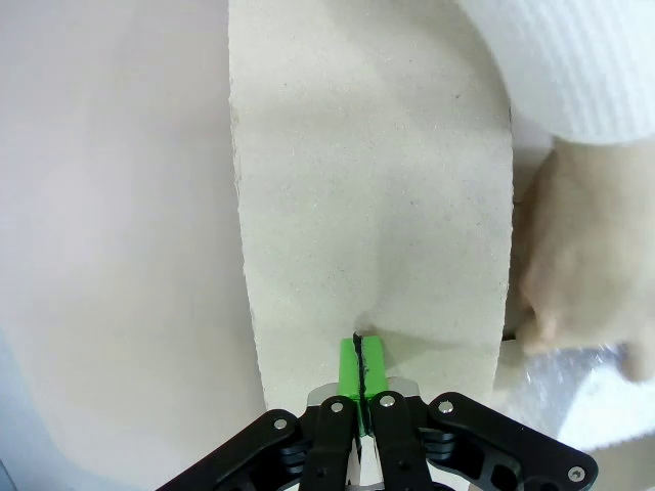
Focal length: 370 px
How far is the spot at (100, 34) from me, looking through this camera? The camera is 22.1 cm from the spot at (100, 34).
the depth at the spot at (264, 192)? It's 14.2 cm away.
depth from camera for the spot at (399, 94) Approximately 12.6 cm.
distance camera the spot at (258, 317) The camera is 15.6 cm from the spot at (258, 317).
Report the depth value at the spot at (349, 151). Approximately 13.4 cm.
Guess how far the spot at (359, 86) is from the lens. 12.7 cm or so.
